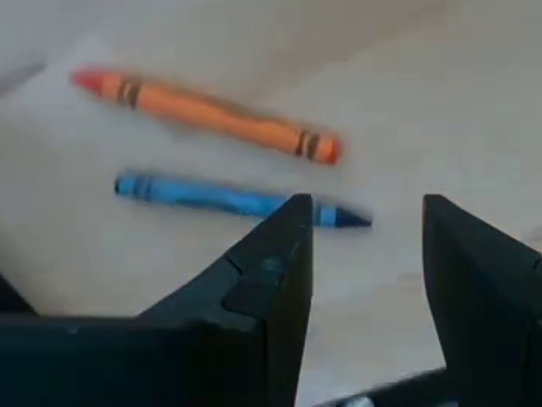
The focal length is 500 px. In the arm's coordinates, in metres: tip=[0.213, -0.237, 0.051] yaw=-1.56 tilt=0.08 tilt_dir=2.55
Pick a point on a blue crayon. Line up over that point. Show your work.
Blue crayon: at (150, 188)
Spot straight below the gripper: (365, 115)
Gap right in the picture ≈ -0.078 m
Gap up in the picture ≈ -0.030 m
Picture right, in the arm's axes = (cos(yaw), sin(yaw)) = (cos(-1.56), sin(-1.56)) = (0.011, -1.000)
Picture up, in the arm's axes = (-sin(yaw), cos(yaw)) = (1.000, 0.011)
Move = gap right × picture right + gap up × picture up = -0.078 × (0.011, -1.000) + (-0.030) × (1.000, 0.011) = (-0.031, 0.078) m
New position = tip + move = (0.213, -0.237) + (-0.031, 0.078) = (0.182, -0.159) m
Distance to move = √((-0.031)² + 0.078²) = 0.084 m
Already lined up (within 0.02 m)? 0.084 ≥ 0.02, so no
